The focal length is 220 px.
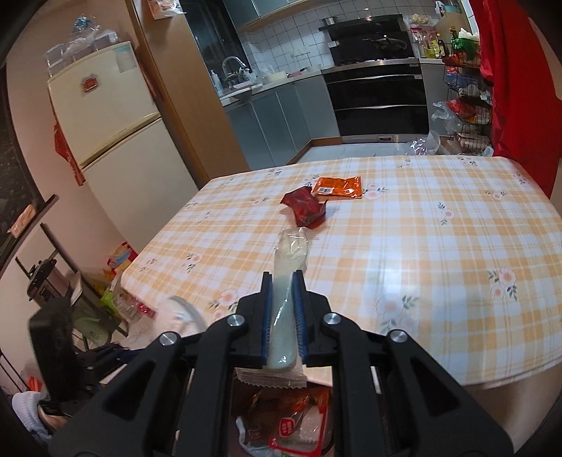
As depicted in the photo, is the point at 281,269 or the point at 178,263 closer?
the point at 281,269

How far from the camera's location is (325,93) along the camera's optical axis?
1.75 metres

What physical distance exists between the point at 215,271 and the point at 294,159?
5.540 ft

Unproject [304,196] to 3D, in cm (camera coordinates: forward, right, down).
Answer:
(46.7, 5.0, -6.2)

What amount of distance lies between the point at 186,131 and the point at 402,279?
1.07 meters

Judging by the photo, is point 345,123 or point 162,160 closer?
point 162,160

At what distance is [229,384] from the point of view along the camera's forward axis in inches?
2.03

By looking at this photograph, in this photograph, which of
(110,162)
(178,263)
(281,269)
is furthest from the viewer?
(110,162)

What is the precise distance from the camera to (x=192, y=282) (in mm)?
425

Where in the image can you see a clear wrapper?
(288, 281)

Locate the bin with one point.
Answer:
(292,418)

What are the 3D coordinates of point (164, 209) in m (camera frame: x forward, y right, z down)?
(0.948, -0.576, -0.078)

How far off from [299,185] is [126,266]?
109.1cm

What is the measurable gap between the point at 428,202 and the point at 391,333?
412 mm

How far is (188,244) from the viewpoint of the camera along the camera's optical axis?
548 mm

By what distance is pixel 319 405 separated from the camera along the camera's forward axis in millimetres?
273

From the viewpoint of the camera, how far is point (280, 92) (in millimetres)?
1646

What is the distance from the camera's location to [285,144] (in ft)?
5.90

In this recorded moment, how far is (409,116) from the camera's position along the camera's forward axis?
1.51 metres
